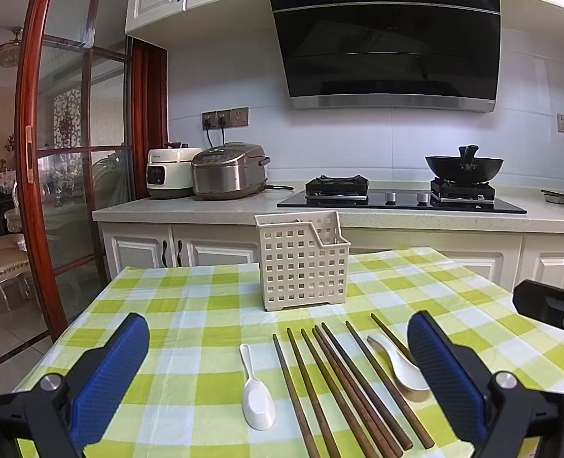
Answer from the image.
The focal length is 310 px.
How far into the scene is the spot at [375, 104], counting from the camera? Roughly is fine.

47 in

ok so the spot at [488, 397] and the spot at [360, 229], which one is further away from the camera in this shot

The spot at [360, 229]

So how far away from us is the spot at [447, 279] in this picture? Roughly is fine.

23 in

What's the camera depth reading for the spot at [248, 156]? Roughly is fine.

47 in

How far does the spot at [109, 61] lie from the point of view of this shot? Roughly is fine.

49 in

